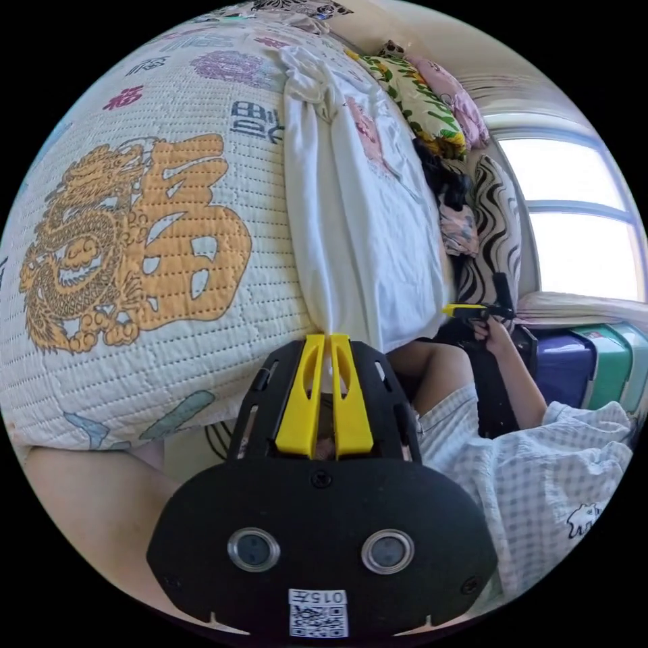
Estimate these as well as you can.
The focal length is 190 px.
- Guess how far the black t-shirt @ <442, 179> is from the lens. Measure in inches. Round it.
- About 23 inches.
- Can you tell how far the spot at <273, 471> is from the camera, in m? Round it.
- About 0.05 meters.
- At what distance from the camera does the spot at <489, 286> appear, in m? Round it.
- About 0.60 meters.
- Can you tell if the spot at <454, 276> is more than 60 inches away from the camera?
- No.
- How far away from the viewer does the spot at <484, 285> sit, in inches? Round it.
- About 25 inches.
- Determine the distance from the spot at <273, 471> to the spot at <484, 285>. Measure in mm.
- About 923 millimeters.
